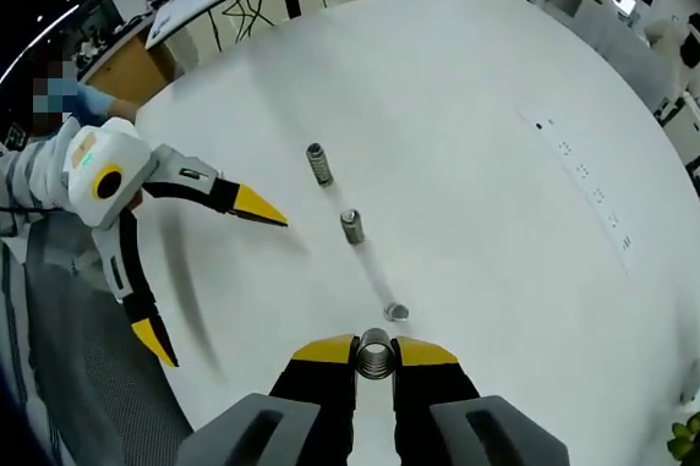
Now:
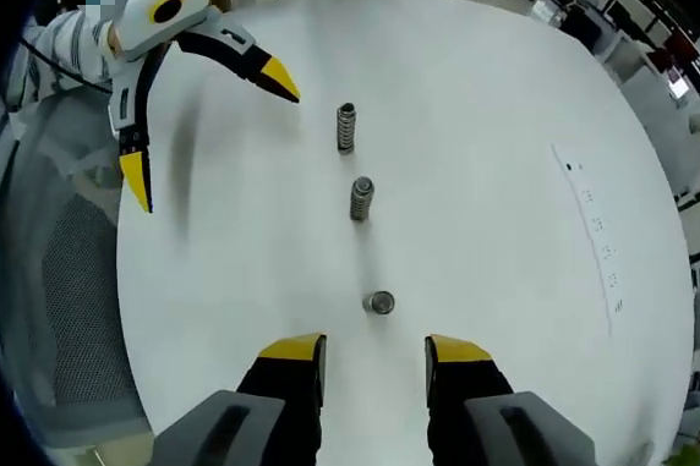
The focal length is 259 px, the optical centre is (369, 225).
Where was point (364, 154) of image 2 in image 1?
[343, 181]
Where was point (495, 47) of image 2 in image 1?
[434, 32]
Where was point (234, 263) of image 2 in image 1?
[259, 315]
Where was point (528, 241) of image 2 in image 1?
[518, 212]
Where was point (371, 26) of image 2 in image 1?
[313, 53]
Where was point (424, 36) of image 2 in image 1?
[364, 46]
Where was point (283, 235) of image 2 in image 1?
[294, 278]
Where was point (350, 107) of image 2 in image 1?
[316, 147]
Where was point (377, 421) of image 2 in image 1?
hidden
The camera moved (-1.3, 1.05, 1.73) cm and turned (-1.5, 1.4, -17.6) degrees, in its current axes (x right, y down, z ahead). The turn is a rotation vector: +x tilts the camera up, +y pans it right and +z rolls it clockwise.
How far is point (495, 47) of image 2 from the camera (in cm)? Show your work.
Match in image 1: (434, 32)
Lens distortion: too large to triangulate
Estimated depth ≈ 35.3 cm
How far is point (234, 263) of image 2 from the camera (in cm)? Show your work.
Match in image 1: (259, 315)
Lens distortion: too large to triangulate
Estimated depth ≈ 20.2 cm
